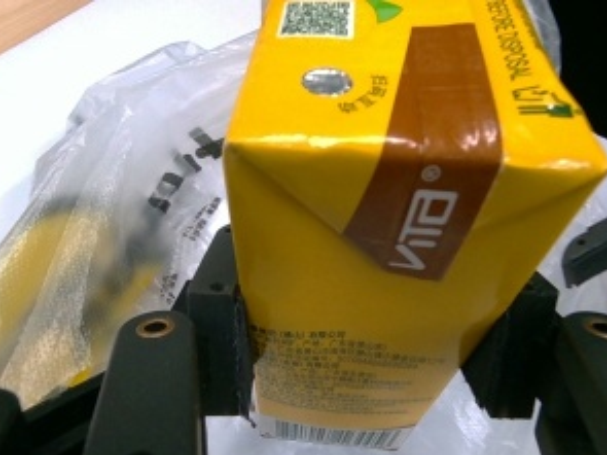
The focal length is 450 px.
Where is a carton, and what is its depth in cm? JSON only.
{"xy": [418, 165], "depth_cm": 5.2}
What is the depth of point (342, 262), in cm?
6.6
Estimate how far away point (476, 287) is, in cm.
6.8
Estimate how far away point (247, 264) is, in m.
0.069
